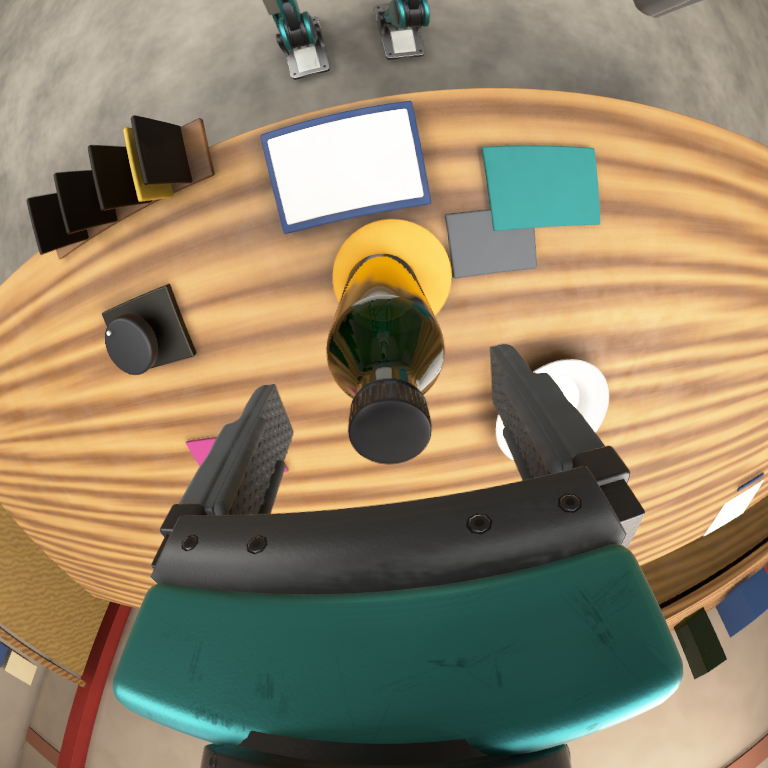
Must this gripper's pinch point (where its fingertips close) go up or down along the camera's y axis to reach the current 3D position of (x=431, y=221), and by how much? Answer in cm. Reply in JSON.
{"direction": "up", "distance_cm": 15.0}

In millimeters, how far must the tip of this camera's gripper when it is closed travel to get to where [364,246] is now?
188

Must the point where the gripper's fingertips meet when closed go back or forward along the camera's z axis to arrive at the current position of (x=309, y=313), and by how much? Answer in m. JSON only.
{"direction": "forward", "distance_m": 0.178}

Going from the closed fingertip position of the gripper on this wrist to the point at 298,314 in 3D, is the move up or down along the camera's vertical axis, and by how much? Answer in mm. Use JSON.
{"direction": "up", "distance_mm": 72}

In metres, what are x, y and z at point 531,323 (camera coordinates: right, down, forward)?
(0.155, -0.064, 0.340)

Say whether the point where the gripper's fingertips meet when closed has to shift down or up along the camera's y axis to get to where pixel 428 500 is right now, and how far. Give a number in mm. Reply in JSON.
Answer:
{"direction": "down", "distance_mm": 19}

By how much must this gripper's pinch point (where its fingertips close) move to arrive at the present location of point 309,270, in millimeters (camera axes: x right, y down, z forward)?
(-70, -110, 156)

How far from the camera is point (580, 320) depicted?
13.28 inches

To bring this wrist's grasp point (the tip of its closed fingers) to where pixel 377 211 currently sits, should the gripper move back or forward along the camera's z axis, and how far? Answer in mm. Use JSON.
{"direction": "forward", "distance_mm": 114}

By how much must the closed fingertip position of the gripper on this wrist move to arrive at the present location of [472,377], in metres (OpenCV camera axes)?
(0.096, -0.011, 0.218)

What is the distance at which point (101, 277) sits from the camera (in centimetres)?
29.4

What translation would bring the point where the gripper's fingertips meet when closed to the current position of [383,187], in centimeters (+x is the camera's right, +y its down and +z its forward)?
(-0.1, -16.5, 10.1)

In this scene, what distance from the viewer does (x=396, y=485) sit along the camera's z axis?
45.4 centimetres

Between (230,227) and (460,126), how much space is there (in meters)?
0.23

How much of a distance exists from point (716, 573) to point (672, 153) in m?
1.60

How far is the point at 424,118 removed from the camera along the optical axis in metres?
0.24

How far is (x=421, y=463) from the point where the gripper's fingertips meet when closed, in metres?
0.30

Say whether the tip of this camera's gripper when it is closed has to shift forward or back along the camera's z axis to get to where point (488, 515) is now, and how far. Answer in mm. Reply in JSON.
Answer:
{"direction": "back", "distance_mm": 95}

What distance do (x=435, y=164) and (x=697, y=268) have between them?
357 millimetres

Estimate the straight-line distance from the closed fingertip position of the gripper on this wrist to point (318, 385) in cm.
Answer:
23.1
